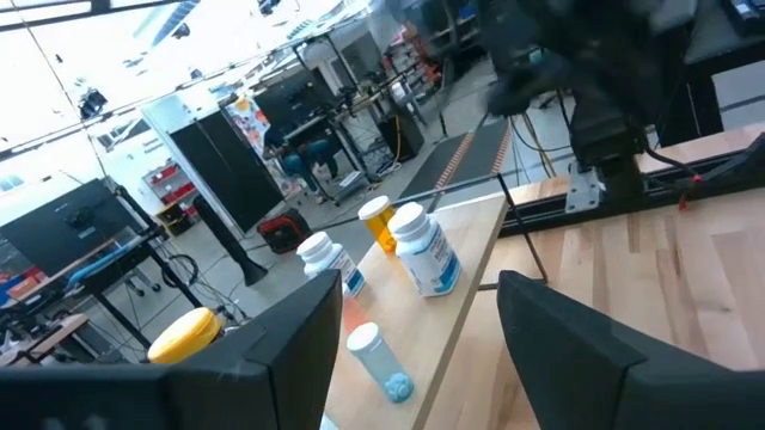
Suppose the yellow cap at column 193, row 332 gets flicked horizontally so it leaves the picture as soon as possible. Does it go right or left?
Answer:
left
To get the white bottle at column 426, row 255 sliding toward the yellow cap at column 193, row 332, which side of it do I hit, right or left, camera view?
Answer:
right
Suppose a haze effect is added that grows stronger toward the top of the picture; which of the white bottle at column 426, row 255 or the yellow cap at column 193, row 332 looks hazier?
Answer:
the white bottle
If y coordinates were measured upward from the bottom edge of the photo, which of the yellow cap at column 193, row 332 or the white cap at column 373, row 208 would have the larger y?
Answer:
the white cap
